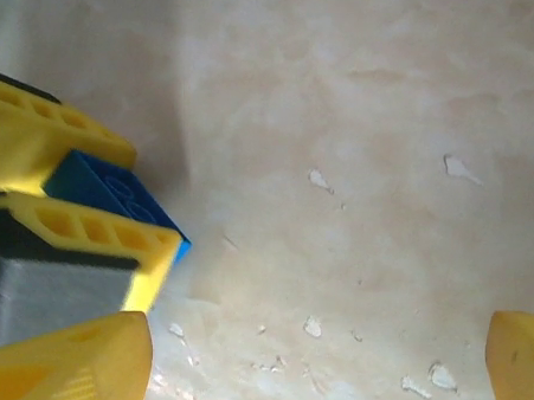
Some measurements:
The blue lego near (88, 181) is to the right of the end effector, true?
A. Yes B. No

B

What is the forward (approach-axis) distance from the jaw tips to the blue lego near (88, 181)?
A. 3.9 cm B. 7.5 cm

B

